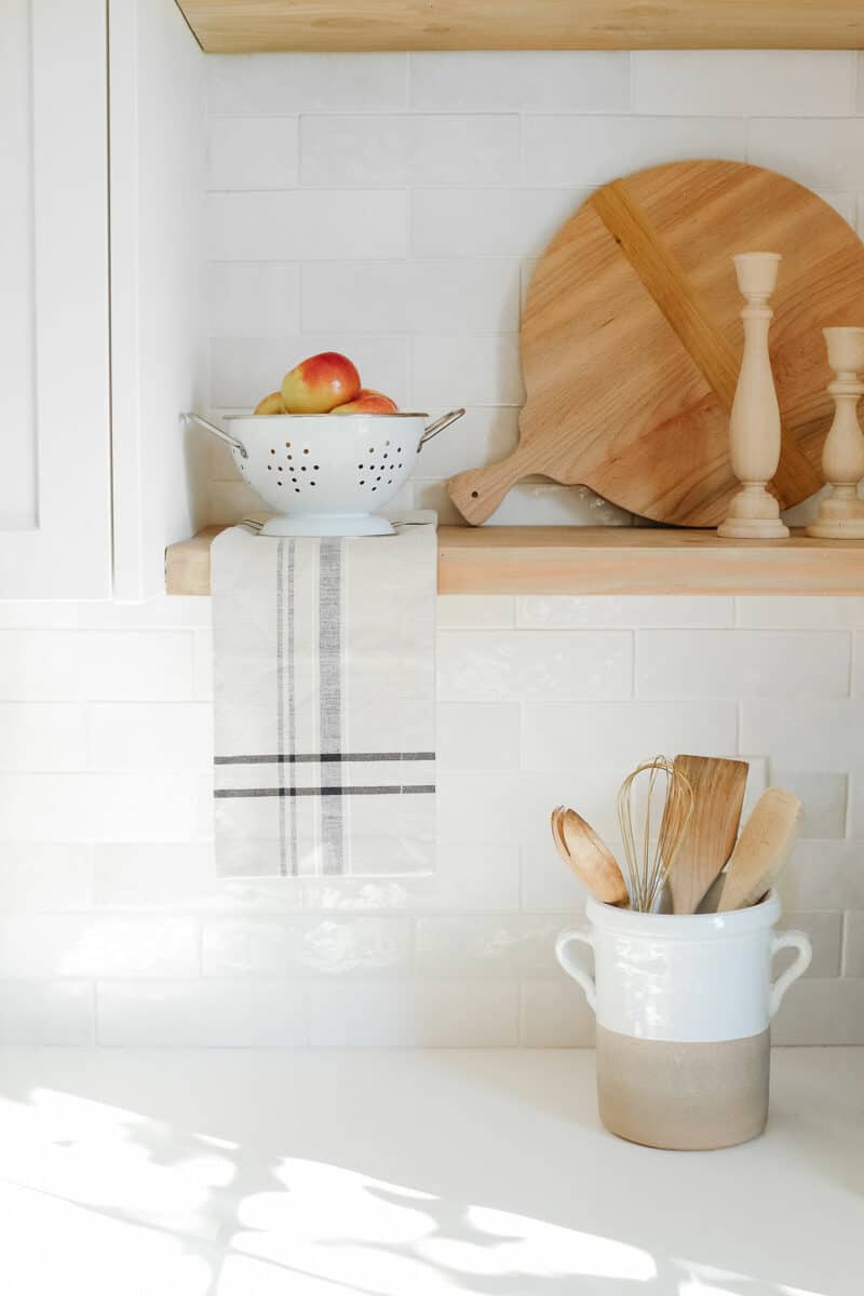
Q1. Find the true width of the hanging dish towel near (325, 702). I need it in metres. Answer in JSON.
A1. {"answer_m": 0.180}

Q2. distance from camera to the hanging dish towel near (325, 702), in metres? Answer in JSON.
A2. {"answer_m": 1.745}

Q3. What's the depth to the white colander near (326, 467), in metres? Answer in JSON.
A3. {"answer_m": 1.746}

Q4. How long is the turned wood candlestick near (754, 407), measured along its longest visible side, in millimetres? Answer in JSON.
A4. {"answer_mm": 245}

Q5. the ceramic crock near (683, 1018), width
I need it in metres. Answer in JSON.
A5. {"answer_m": 0.204}

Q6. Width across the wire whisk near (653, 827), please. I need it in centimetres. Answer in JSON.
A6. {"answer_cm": 6.2}

